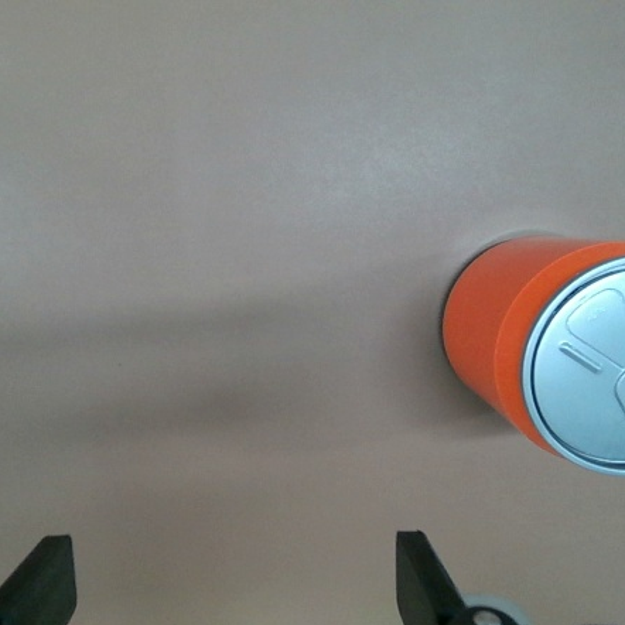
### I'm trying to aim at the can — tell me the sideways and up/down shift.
right: 0.239 meters and up: 0.034 meters

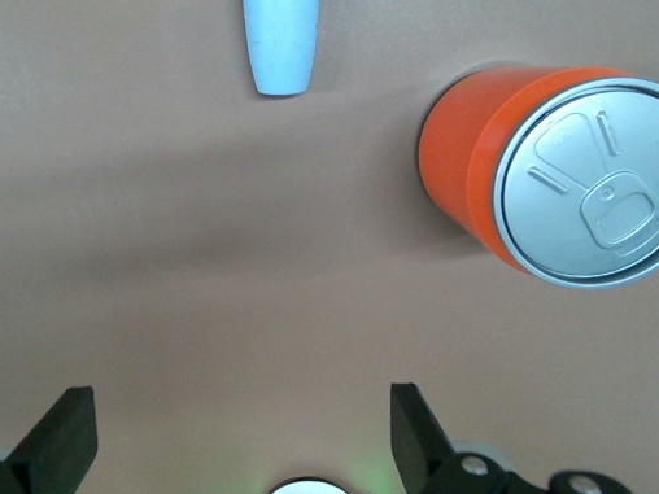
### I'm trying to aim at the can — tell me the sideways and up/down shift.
right: 0.223 meters and up: 0.070 meters

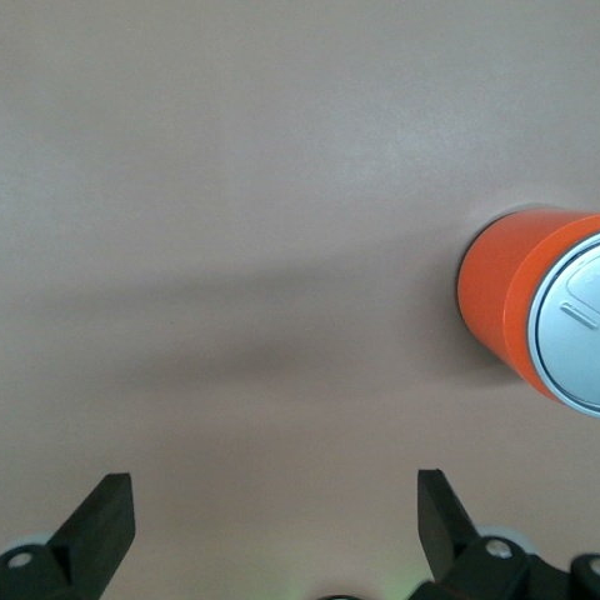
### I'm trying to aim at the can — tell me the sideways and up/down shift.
right: 0.239 meters and up: 0.034 meters

